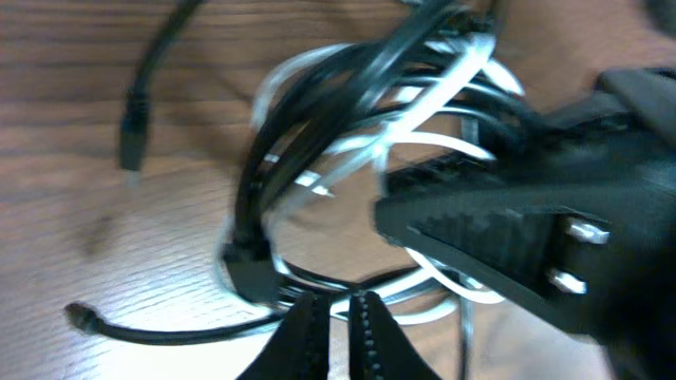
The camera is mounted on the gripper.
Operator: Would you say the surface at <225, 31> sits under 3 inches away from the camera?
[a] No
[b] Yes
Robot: a
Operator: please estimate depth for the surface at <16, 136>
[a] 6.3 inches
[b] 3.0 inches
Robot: a
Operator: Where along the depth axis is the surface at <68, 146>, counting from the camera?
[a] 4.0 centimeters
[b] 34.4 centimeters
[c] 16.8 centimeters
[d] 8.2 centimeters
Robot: c
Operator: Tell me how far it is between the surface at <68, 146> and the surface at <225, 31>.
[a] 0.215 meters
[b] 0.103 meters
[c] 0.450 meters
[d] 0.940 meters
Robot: b
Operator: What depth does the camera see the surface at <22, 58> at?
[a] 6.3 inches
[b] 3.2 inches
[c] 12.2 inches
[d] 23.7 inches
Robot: a
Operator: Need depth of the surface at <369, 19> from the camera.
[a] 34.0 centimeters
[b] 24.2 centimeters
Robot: b
